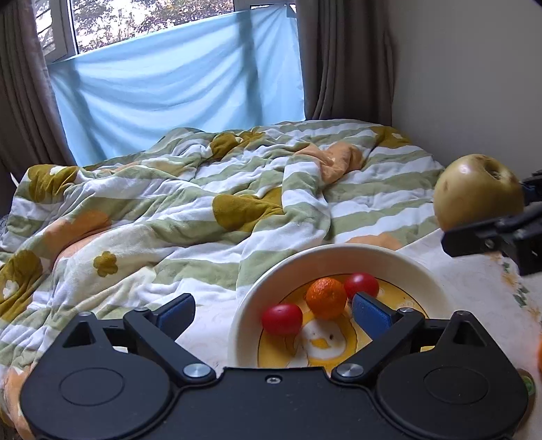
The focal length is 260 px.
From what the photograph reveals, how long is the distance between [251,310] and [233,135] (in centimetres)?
90.6

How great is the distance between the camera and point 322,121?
108.5cm

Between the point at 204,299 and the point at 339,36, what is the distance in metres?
1.199

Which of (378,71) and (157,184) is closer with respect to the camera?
(157,184)

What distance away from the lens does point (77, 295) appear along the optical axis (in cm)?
45.8

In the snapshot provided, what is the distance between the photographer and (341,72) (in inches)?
42.21

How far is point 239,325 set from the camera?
190 millimetres

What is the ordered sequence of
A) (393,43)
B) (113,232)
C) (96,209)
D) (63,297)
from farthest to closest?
(393,43), (96,209), (113,232), (63,297)

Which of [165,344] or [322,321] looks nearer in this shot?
[165,344]

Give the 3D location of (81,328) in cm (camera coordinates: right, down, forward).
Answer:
(-7.4, 4.0, 7.4)

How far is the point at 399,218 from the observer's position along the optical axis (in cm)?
53.1

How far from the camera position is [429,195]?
2.111 feet

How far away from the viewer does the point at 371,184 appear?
71.0 centimetres

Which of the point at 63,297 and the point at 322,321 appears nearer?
the point at 322,321

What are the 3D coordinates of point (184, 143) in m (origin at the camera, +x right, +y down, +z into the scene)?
(-0.339, -0.305, 0.954)

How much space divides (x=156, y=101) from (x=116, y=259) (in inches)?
37.21

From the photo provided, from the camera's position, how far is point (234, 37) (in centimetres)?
103.1

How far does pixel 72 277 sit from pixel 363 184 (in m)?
0.813

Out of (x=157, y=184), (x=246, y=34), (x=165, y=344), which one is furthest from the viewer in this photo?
(x=246, y=34)

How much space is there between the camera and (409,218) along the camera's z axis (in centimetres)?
51.5

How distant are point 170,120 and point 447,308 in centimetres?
136.2

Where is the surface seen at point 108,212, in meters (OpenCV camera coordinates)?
(-0.470, -0.028, 0.646)

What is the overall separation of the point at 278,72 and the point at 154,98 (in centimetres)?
64.6
